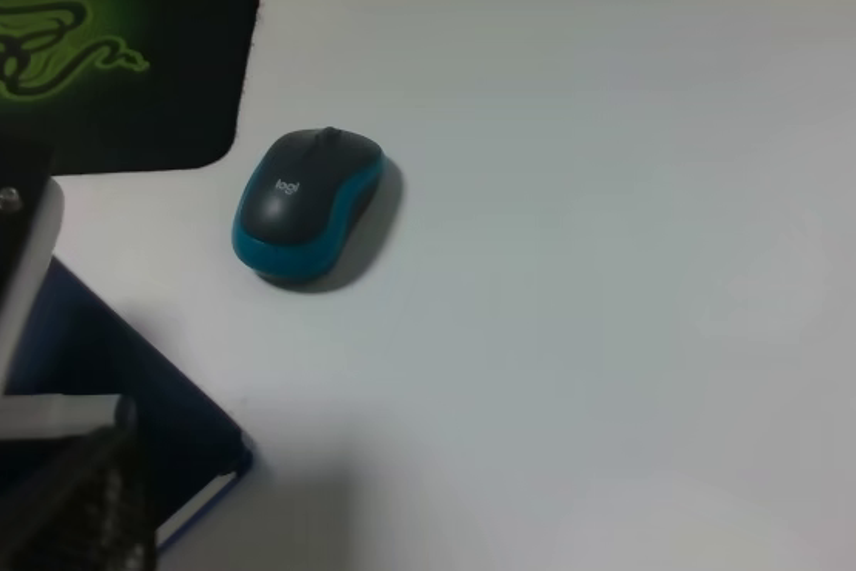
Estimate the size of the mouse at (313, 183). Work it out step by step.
Physical size ≈ 8.4 cm
Opposite edges: (262, 275), (343, 130)
Size in pixels = sqrt((343 - 262)^2 + (275 - 130)^2) = 166 px
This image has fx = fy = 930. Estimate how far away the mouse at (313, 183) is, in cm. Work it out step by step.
Distance from the camera = focal length * physical size / size in pixels = 930 * 8.4 / 166 = 47.1 cm
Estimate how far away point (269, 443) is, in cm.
39.8
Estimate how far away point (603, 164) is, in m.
0.477
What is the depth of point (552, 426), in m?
0.394
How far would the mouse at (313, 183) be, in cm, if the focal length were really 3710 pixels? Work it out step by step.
Distance from the camera = focal length * physical size / size in pixels = 3710 * 8.4 / 166 = 187.7 cm
